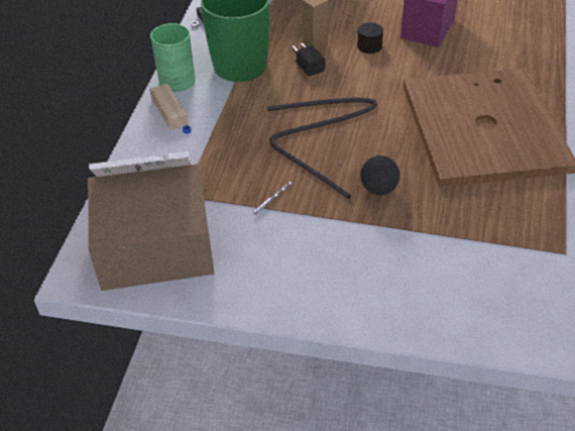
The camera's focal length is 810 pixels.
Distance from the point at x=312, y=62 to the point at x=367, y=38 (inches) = 3.4
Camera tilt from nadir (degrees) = 44
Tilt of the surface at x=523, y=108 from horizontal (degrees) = 0
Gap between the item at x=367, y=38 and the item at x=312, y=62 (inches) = 2.4
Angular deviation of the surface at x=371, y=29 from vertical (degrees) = 90
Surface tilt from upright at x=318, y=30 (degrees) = 0
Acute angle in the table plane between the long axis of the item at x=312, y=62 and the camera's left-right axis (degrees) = 62
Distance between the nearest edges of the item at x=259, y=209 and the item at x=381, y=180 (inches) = 3.0
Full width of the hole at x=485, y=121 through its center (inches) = 1.0
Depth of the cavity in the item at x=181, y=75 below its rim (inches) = 2.6
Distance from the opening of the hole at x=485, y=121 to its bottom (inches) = 0.2
